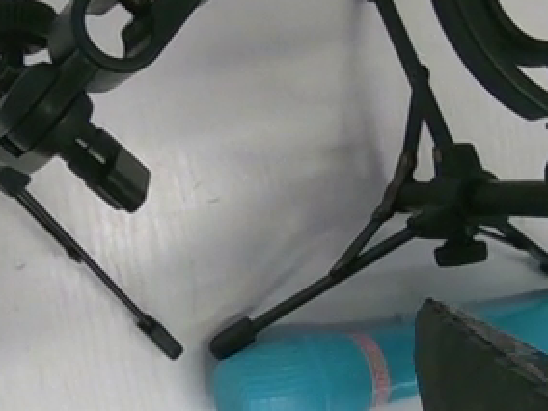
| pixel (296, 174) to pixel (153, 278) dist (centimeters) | 8.4 |
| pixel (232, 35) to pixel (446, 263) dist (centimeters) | 13.9 |
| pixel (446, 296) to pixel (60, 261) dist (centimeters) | 19.6 |
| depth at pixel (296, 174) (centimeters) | 39.8 |
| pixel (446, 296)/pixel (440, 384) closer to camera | pixel (440, 384) |
